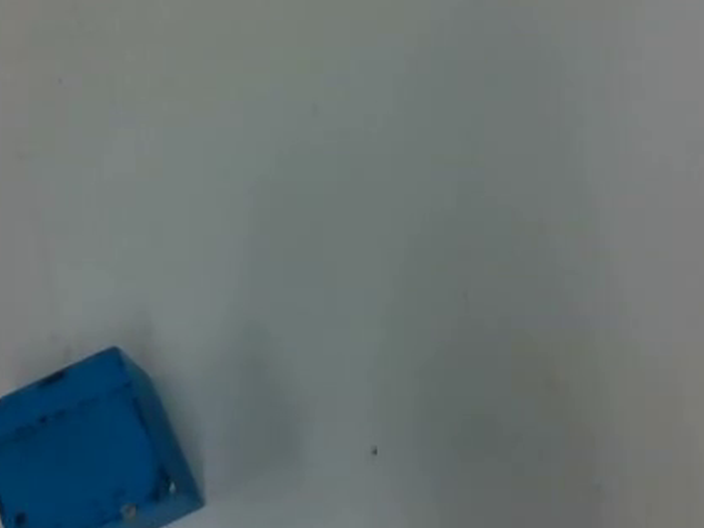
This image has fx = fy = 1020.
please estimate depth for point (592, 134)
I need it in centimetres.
Close to 37.9 centimetres.

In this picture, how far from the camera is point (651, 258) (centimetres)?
I'd say 36.3 centimetres.

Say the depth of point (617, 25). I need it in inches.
It's about 15.5 inches away.

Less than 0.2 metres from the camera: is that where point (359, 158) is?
no

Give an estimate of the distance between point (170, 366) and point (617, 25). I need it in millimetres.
Approximately 207 millimetres.

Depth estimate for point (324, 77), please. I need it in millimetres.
390 millimetres or so.

